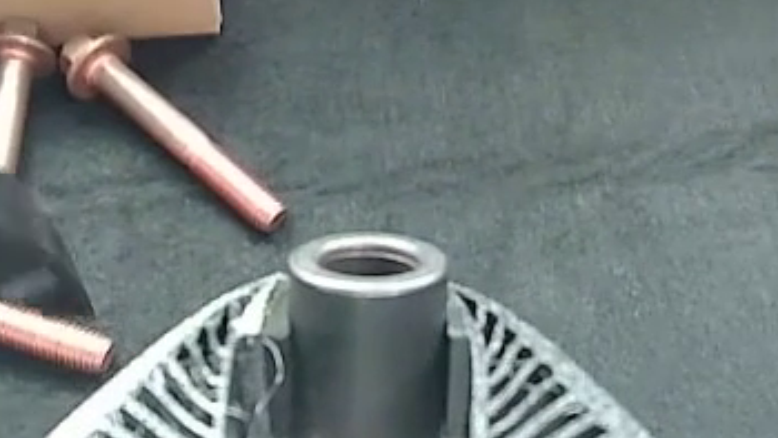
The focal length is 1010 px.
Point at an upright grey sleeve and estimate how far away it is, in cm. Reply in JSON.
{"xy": [365, 401], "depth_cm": 11.8}
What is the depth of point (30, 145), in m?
0.282
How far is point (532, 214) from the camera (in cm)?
27.2
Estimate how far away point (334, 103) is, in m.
0.294
